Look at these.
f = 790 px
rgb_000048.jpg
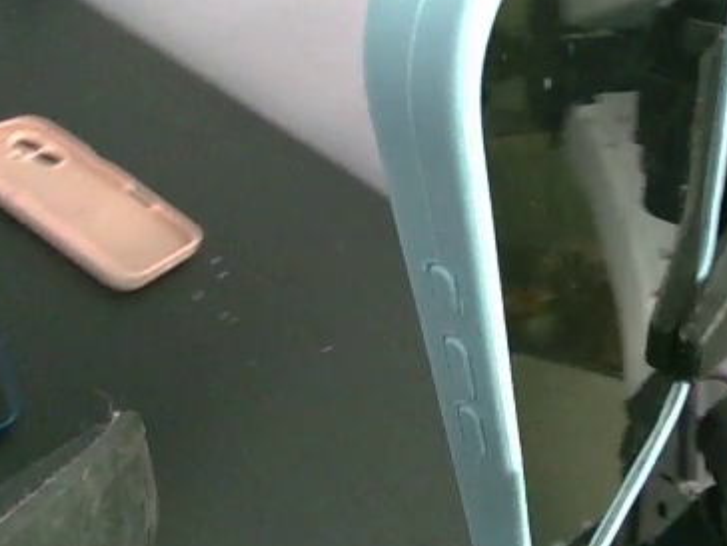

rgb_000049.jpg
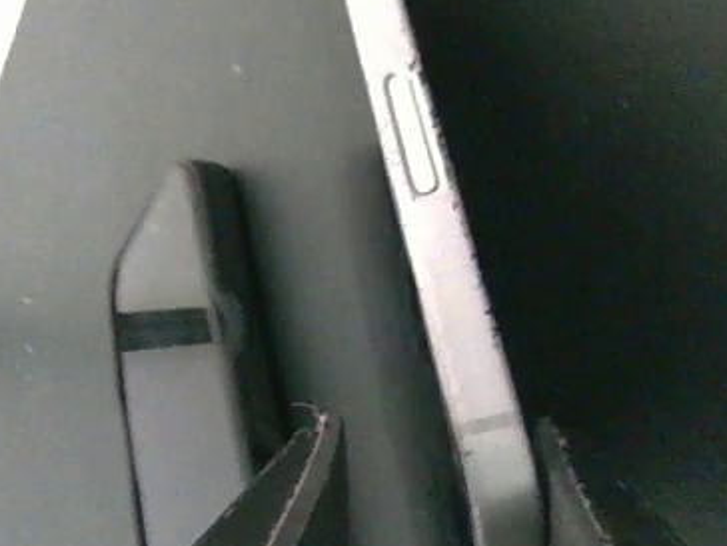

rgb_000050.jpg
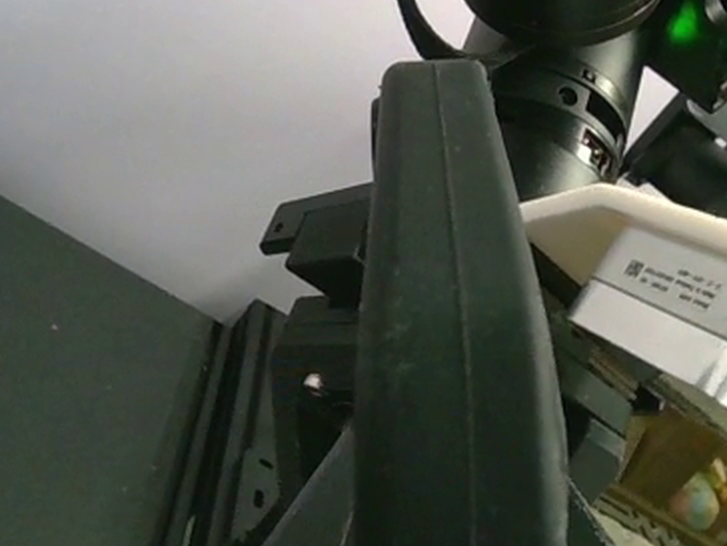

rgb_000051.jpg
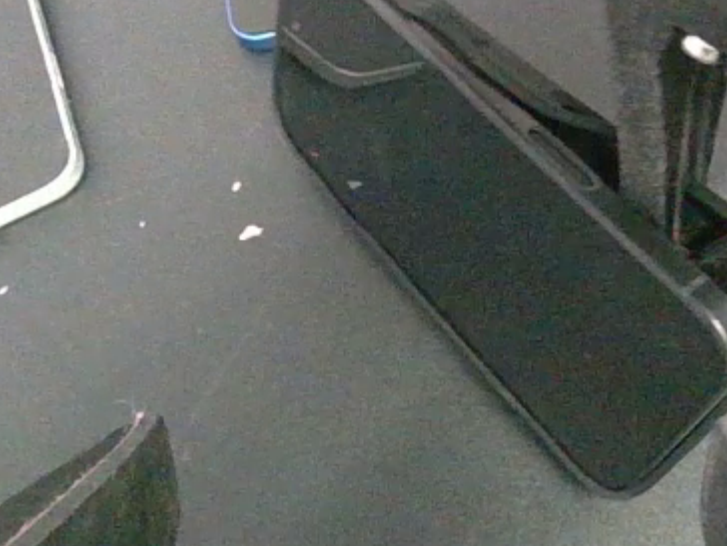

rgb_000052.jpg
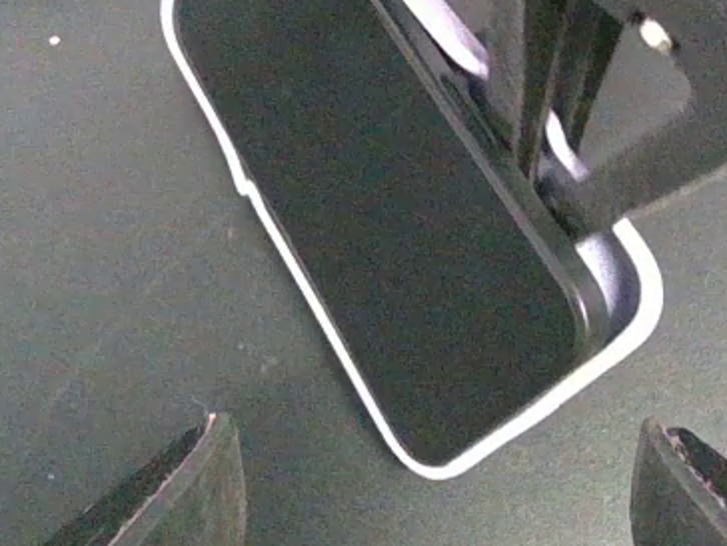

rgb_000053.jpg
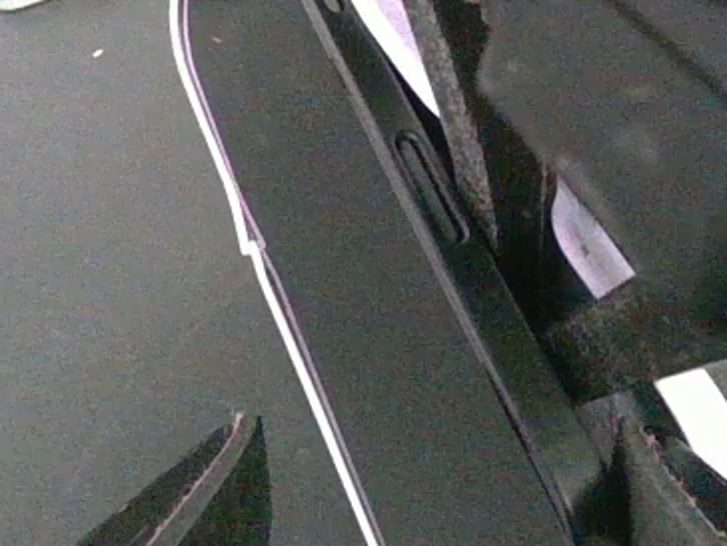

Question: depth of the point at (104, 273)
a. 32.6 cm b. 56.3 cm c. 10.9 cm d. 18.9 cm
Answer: d

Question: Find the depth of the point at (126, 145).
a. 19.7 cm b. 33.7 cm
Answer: a

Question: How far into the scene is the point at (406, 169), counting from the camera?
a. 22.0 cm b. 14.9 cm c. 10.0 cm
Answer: c

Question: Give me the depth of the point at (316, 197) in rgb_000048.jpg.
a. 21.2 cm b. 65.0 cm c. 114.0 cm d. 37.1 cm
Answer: b

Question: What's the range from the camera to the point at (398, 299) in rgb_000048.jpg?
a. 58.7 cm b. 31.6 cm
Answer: a

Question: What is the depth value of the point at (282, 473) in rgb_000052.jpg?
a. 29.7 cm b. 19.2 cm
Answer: b

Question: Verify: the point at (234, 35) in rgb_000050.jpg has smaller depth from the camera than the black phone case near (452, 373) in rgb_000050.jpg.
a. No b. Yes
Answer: a

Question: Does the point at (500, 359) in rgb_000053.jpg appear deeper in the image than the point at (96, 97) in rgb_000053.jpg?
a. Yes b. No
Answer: b

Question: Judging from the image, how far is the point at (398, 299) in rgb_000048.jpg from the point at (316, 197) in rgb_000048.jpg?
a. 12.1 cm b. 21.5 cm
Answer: a

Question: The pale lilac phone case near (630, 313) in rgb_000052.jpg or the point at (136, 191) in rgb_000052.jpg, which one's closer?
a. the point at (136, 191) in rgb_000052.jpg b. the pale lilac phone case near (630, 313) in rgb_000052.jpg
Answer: b

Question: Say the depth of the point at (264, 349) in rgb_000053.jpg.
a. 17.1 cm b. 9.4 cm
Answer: a

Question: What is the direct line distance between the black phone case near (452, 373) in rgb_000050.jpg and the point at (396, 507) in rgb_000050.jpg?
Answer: 1.0 cm

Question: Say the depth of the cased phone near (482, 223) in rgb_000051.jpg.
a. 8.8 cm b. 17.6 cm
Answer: b

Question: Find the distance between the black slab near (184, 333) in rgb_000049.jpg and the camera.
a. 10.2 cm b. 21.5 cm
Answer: b

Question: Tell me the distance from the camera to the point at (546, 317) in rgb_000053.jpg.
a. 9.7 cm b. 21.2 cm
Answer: a

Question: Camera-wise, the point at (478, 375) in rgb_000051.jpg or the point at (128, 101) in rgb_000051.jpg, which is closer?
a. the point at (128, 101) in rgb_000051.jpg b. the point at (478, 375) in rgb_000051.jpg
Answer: b

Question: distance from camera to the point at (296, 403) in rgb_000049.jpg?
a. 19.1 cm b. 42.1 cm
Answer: a

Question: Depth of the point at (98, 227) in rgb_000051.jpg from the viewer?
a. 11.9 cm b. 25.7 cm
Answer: b

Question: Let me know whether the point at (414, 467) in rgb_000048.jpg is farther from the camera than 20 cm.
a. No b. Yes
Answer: b

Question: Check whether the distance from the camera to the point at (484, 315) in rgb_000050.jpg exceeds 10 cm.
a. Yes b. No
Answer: b

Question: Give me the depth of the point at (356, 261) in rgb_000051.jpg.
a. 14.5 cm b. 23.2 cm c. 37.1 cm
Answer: b

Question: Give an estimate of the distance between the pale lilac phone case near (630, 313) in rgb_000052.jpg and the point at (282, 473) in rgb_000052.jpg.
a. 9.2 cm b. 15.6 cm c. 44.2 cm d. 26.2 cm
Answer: a

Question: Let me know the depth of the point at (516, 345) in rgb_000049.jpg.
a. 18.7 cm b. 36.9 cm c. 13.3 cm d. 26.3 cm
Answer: c

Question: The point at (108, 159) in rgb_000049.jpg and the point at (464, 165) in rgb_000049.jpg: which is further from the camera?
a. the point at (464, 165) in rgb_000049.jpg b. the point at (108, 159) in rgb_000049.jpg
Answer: b

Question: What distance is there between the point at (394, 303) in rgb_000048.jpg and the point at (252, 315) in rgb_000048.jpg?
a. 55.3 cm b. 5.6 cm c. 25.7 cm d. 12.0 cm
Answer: d

